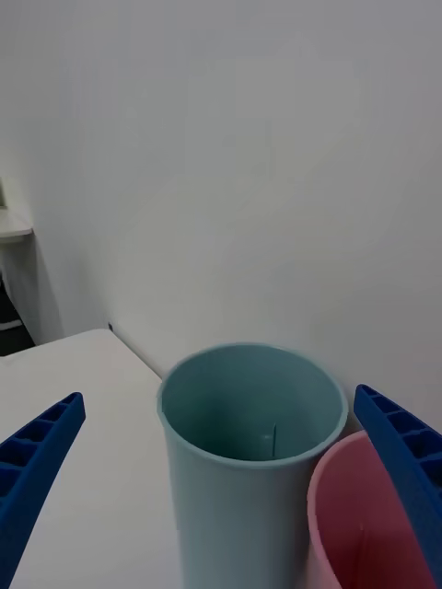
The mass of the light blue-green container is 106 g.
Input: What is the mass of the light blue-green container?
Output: The light blue-green container has a mass of 106 g.
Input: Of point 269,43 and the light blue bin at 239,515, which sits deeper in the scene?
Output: point 269,43
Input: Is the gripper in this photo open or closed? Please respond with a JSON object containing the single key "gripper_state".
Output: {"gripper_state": "open"}
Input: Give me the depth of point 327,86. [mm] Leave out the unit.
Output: 288
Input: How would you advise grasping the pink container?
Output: Grip its rim gently.
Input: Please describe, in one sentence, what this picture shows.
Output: Two blue gripper fingers frame a view of a light blue-green container and a pink container, with a white surface and a plain pale wall nearby.
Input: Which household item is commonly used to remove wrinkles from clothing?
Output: A clothes iron.
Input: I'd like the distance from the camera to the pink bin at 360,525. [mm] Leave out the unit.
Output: 289
